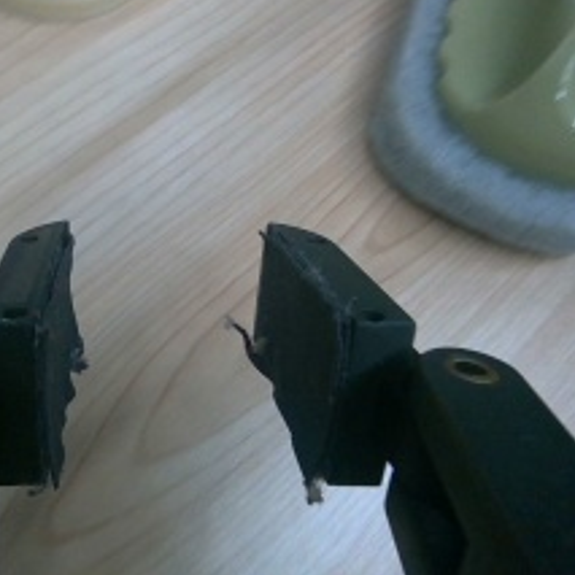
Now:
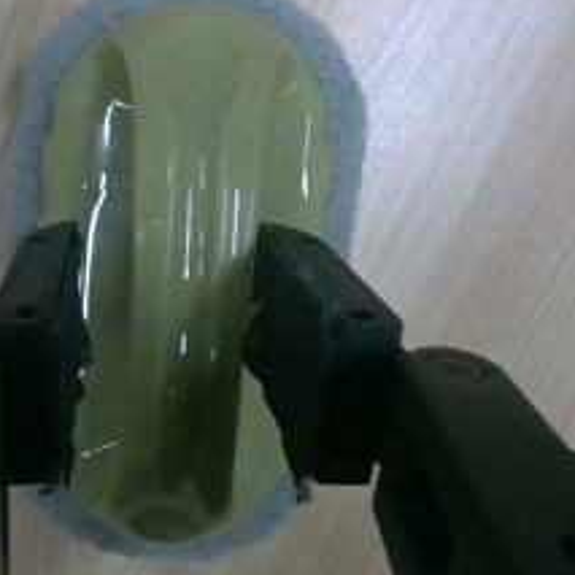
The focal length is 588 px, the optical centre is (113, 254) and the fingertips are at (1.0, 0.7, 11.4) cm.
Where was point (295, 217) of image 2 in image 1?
[411, 181]
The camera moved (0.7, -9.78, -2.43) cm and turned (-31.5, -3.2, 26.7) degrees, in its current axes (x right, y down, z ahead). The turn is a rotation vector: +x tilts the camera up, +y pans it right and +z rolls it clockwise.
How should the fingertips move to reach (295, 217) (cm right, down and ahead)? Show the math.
Same point in image 1: (411, 181)
Lens distortion: small
Without the rotation = (411, 181) rotated by (31.5, 3.2, -26.7) degrees = (386, -428)
Disparity in y = -428 − 217 = -645 px
Pixels from centre = -428 − 254 = -682 px
Depth = (focal length × move down − pixels from centre × move ahead) ÷ disparity = (588 × (-9.78) − (-682) × (-2.43)) ÷ (-645) = (-5750.64 − 1657.26) ÷ (-645) = -7407.9 ÷ (-645) = 11.5 cm
Right of the camera = (x − centre x) × depth ÷ focal length = (295 − 113) × 11.5 ÷ 588 = 3.6 cm
Down from the camera = (y − centre y) × depth ÷ focal length = (217 − 254) × 11.5 ÷ 588 = -0.7 cm
Offset = (right, down, depth) − fingertips = (3.6, -0.7, 11.5) − (1.0, 0.7, 11.4) = (2.6, -1.4, 0.1) cm
Between the fingers? maybe
